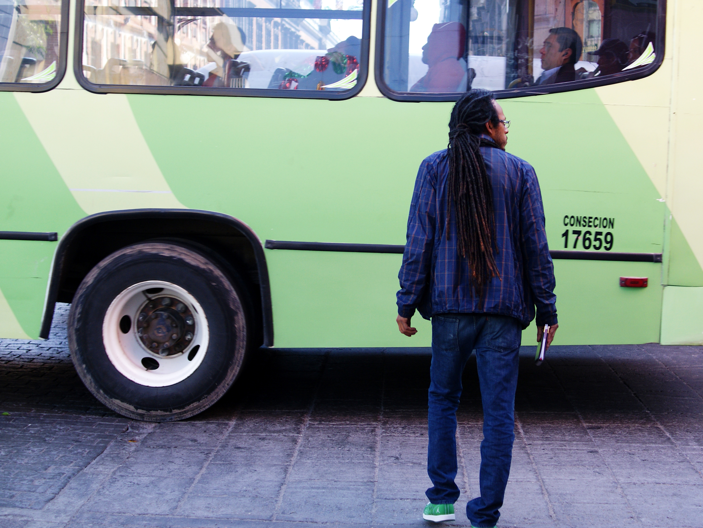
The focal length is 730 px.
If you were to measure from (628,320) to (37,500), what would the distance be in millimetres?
3047

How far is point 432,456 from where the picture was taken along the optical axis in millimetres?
2878

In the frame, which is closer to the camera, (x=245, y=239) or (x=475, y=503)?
(x=475, y=503)

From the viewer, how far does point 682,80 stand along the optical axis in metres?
3.78

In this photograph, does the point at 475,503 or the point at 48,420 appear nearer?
the point at 475,503

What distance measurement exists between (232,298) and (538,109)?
76.0 inches

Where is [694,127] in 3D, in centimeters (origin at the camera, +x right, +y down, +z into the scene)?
(179, -71, 378)

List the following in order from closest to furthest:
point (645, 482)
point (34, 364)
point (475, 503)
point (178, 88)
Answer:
1. point (475, 503)
2. point (645, 482)
3. point (178, 88)
4. point (34, 364)

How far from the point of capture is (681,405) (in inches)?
175

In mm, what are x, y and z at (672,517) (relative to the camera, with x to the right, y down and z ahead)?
(1347, 1061, 3036)

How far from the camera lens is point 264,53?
4.01 meters

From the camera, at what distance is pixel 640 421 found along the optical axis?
415 centimetres

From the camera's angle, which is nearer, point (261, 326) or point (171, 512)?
point (171, 512)

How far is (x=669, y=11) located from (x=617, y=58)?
35 cm

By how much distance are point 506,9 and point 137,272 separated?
7.99 feet

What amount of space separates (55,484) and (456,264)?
208 centimetres

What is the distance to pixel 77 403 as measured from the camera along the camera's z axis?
4.45 meters

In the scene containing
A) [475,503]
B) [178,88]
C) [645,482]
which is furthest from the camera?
[178,88]

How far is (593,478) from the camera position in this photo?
11.2 ft

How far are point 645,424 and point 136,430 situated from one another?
2.84 meters

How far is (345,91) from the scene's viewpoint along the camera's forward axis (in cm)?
393

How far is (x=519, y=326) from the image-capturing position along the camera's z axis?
276 cm

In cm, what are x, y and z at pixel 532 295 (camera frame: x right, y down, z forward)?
(70, 12, 281)
